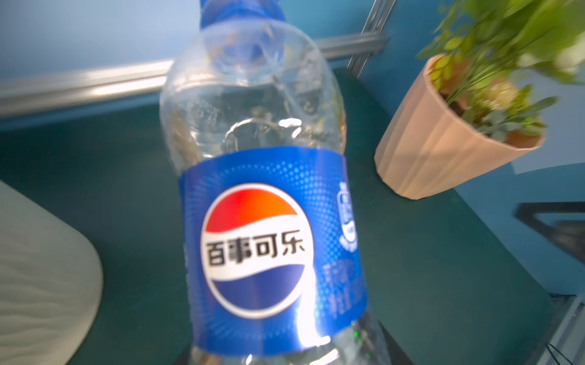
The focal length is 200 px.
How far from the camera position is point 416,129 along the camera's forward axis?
328 mm

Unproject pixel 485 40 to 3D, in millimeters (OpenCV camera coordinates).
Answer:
(255, -190, 266)

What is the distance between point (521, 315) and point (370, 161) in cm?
36.1

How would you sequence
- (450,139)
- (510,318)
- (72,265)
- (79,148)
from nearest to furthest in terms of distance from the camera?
1. (72,265)
2. (450,139)
3. (79,148)
4. (510,318)

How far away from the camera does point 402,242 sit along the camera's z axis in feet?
1.205

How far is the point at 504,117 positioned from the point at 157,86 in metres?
0.534

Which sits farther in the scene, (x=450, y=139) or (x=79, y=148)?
(x=79, y=148)

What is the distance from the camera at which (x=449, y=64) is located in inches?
12.10

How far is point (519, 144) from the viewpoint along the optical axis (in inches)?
11.46

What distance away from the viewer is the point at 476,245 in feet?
1.307

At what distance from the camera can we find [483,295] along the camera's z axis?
0.358m

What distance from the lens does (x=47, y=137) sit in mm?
313

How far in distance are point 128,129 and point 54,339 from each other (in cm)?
28.1

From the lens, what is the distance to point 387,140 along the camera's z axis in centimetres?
39.1

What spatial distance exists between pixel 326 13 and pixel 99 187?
0.502m

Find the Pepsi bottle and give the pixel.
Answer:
(269, 221)

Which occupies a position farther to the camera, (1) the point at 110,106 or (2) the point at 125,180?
(1) the point at 110,106

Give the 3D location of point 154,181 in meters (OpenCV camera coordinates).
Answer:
(-0.210, -0.022, 0.319)
